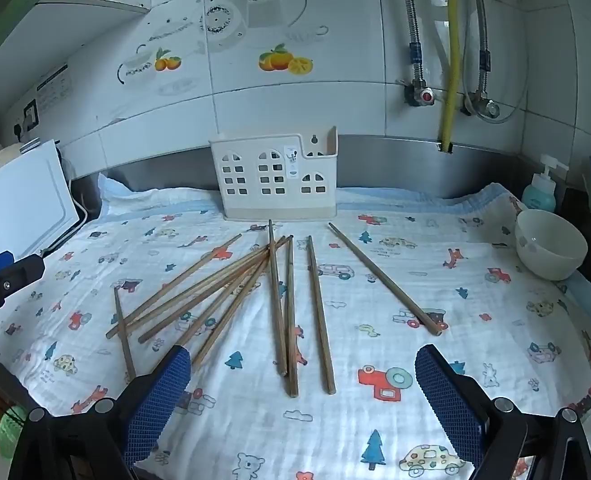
Depth to point x=334, y=368, please. (in centimetres) Digits only.
21.6
Is point x=184, y=80 less than 33 centimeters from the camera? Write 1 for yes and 0 for no.
0
Distance of point x=420, y=170 relative to point x=456, y=368 (centimetres)? Digits only.
40.5
How much more distant from the viewpoint is point x=420, y=170 than point x=518, y=309 (centimetres)? Digits only.
25.8
If I'm looking through this camera, how far away is point x=456, y=368 (centimetres)? Digits only.
19.5
What's the range from the camera to point x=406, y=116 (centimetres)? Digits only.
47.1
Work out how far point x=163, y=384 is from the camera's viewpoint. (in centimetres) Digits only.
7.6
